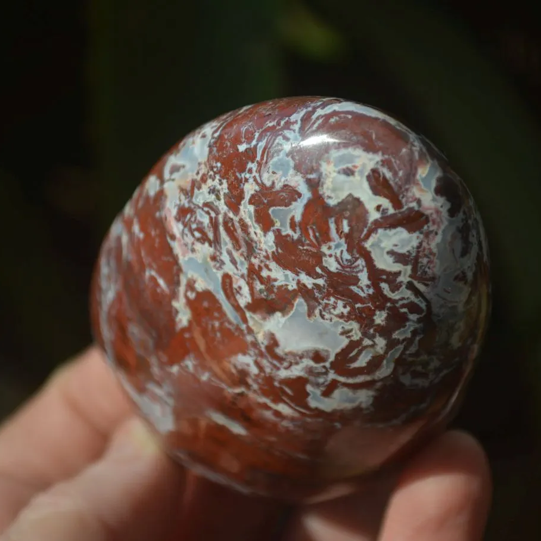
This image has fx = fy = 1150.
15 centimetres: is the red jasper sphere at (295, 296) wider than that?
No.
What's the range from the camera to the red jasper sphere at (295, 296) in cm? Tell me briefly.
About 17 centimetres from the camera.
